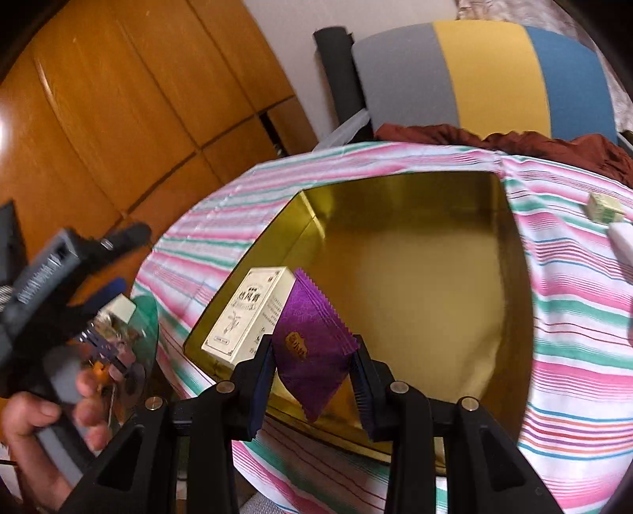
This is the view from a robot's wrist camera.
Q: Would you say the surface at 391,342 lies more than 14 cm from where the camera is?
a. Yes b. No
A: a. Yes
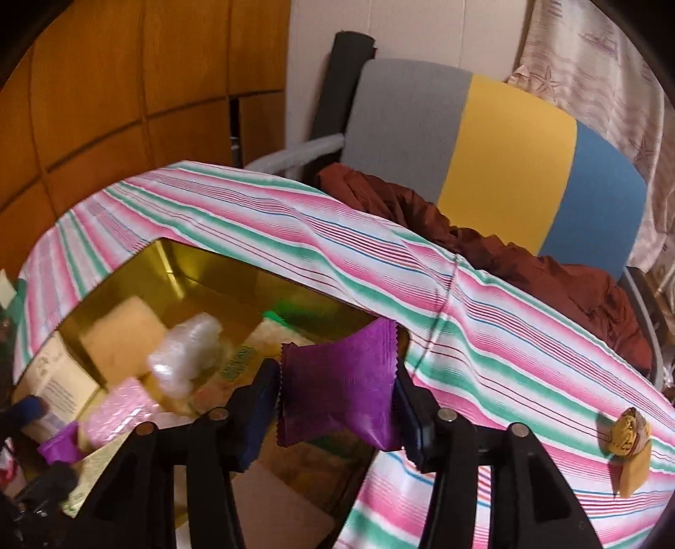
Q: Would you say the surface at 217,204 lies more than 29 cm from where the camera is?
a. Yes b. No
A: a. Yes
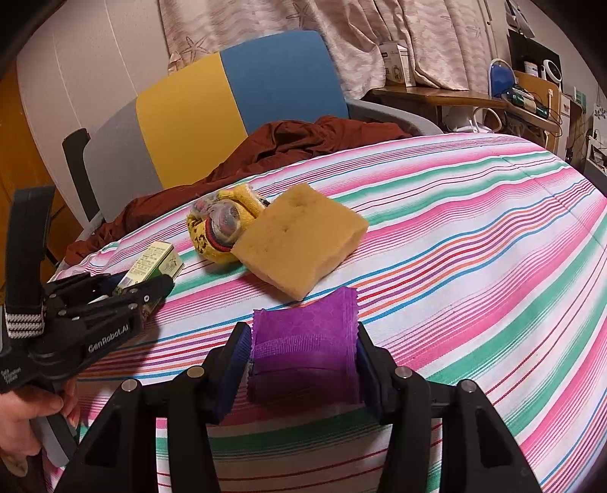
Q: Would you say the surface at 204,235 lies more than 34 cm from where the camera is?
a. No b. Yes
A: a. No
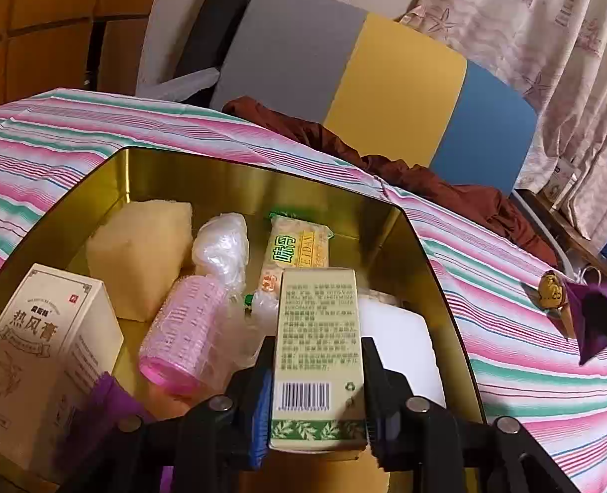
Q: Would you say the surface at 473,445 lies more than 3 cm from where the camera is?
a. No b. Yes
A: b. Yes
